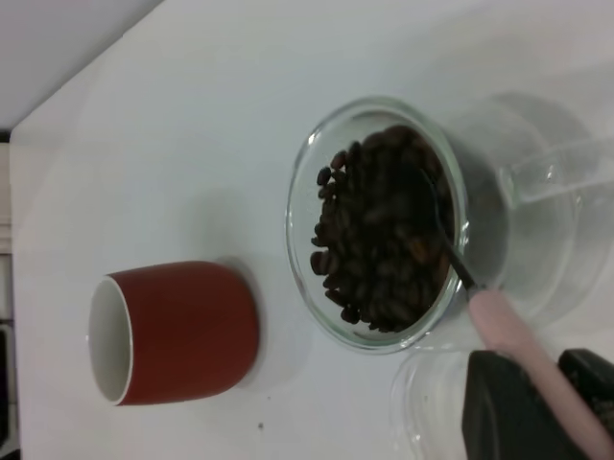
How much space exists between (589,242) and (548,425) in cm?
14.4

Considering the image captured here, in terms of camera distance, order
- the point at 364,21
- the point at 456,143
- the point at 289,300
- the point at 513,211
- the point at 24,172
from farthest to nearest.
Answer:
1. the point at 24,172
2. the point at 289,300
3. the point at 364,21
4. the point at 456,143
5. the point at 513,211

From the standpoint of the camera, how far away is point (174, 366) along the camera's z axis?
0.34 metres

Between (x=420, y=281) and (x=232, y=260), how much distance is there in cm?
23.5

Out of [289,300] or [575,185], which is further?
[289,300]

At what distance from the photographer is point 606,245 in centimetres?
21.4

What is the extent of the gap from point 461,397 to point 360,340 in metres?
0.09

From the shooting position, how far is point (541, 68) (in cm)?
23.2

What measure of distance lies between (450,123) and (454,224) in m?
0.10

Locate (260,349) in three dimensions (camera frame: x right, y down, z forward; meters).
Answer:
(-0.027, 0.076, 0.387)

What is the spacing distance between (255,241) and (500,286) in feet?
0.61

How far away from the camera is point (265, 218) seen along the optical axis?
1.247 feet

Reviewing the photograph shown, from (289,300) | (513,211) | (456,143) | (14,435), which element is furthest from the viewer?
(14,435)

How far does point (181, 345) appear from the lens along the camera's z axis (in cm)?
34.7

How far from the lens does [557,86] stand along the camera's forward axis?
0.23 m

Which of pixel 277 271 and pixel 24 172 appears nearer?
pixel 277 271

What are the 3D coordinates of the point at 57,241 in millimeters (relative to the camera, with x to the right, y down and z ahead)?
(-304, 8, 731)

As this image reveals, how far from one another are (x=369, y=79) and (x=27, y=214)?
68.0cm

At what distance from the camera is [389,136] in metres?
0.21

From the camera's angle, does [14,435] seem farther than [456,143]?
Yes

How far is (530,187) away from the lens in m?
0.23

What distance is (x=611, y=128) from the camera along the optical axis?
21.2 cm

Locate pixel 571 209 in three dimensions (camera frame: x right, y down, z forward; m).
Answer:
(0.102, -0.010, 0.223)
